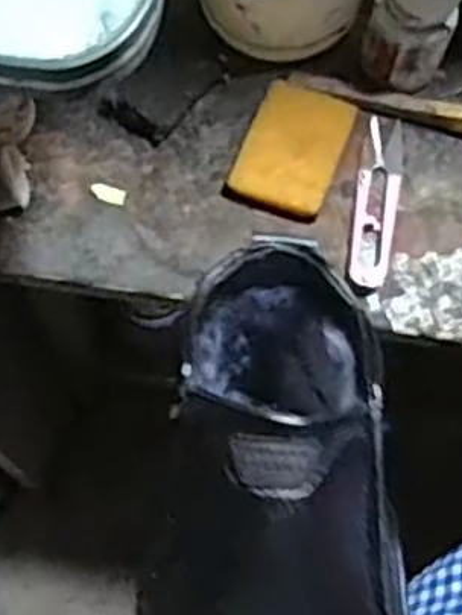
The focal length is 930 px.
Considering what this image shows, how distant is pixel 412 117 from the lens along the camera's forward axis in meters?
0.51

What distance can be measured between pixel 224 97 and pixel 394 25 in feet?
0.32

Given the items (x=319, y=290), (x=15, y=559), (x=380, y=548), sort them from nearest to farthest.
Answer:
(x=380, y=548) < (x=319, y=290) < (x=15, y=559)

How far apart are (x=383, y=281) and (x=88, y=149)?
171 millimetres

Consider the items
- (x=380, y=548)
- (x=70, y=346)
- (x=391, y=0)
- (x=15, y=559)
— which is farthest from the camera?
(x=15, y=559)

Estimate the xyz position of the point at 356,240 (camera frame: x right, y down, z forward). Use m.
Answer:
(0.065, -0.034, 0.486)

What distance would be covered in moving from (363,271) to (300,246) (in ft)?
0.34

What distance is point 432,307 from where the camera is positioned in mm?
476

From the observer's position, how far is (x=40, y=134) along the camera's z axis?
49.9 cm

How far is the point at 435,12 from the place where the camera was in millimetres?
467

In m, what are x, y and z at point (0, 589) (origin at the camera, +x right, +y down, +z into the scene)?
(-0.197, 0.242, 0.773)

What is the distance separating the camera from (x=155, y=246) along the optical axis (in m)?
0.48

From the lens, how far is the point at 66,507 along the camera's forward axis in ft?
2.56

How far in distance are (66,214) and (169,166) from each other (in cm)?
6.1

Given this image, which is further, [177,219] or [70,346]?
[70,346]

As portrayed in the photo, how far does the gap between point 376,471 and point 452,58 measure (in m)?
0.29

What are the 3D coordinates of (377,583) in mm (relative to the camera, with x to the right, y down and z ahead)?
(51, 95, 315)

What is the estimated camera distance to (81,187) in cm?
48.9

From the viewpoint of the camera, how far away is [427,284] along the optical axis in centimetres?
48.0

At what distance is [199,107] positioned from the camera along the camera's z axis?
50.9 cm

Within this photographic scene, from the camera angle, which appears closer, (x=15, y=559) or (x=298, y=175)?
(x=298, y=175)

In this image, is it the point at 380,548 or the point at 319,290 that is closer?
the point at 380,548

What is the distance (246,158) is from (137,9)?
0.19 m
